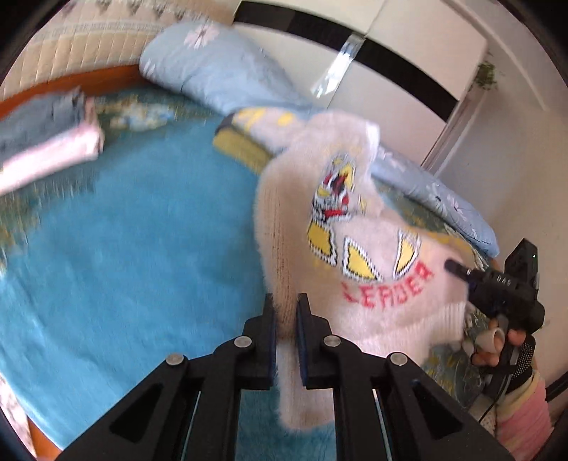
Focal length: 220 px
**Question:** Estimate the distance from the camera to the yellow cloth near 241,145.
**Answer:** It's roughly 15.1 inches from the lens.

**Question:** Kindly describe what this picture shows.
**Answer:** A fluffy pale pink garment with a colourful printed design is held up by black grippers above a bed with a blue cover, with folded cloths to the left and light blue flowered bedding behind.

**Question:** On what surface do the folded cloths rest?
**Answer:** A bed with a blue cover

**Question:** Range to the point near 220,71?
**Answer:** Close to 21.8 inches.

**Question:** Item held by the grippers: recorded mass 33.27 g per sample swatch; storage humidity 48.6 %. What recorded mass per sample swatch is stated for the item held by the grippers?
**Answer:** The recorded mass is 33.27 g per sample swatch.

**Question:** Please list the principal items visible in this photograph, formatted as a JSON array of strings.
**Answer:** ["fluffy pale pink garment with a printed design", "blue bed cover", "light blue flowered bedding", "folded grey-blue cloth", "folded pink cloth", "yellow cloth", "quilted headboard", "white panels with a black stripe", "black gripper jaws", "black hand-held device"]

